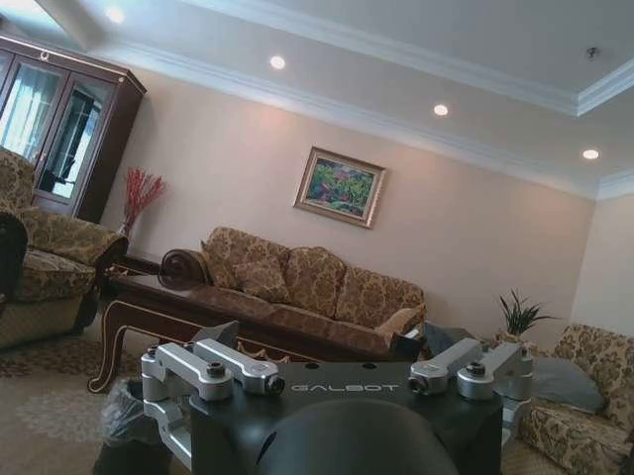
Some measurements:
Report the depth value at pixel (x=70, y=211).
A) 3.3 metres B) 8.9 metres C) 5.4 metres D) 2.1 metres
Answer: A)
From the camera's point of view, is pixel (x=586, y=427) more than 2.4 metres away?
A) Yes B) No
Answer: B)
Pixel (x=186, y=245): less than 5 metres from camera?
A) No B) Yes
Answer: B)
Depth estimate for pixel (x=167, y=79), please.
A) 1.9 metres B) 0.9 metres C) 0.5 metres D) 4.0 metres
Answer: D)
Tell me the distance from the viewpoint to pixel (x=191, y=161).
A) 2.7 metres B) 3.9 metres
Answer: B)
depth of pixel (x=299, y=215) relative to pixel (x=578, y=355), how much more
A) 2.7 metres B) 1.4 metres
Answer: B)
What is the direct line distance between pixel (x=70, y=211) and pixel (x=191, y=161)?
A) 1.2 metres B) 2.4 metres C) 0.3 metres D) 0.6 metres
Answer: A)
